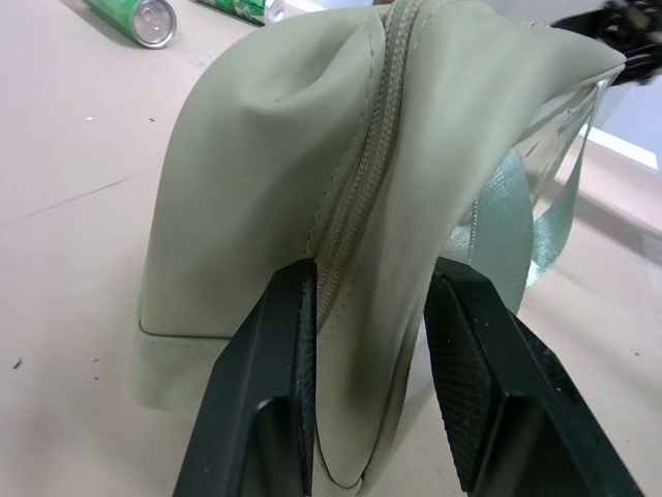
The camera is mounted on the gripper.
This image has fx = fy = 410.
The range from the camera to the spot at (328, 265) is 10.1 cm.
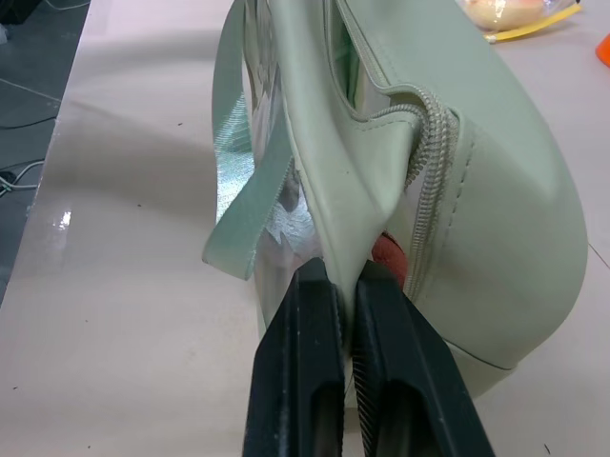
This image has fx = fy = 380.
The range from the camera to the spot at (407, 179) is 8.6 cm.
